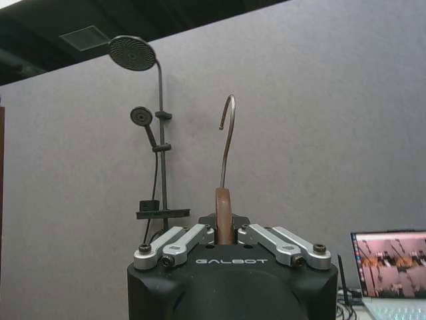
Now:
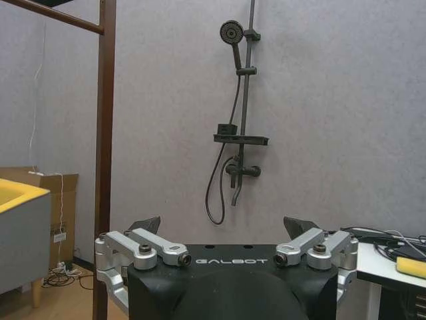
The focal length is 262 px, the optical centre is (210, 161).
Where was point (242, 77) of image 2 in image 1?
[158, 153]
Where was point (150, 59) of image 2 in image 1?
[72, 141]
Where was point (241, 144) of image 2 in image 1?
[165, 218]
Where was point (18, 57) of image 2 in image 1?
out of view
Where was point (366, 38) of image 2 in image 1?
[257, 112]
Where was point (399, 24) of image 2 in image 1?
[279, 101]
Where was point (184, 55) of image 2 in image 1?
[104, 136]
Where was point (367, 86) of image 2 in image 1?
[265, 152]
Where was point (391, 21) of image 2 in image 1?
[273, 99]
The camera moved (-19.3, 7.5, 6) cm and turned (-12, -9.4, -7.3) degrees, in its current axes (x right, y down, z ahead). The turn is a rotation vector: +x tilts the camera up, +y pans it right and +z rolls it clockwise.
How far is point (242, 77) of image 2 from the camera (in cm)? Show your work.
Same point in image 1: (158, 153)
Lens distortion: small
Corrected for the turn = (158, 153) rotated by (12, 9.4, 7.3) degrees = (206, 94)
Parallax in x = 206 − 242 = -36 px
Pixels from centre = 206 − 210 = -4 px
Depth = (focal length × move right − pixels from centre × move ahead) / parallax = (262 × (-19.3) − (-4) × 6) / (-36) = (-5056.6 − (-24)) / (-36) = -5032.6 / (-36) = 139.8 cm
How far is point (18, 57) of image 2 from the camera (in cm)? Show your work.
Same point in image 1: out of view, so can't triangulate
Depth by eye ≈ 214.7 cm
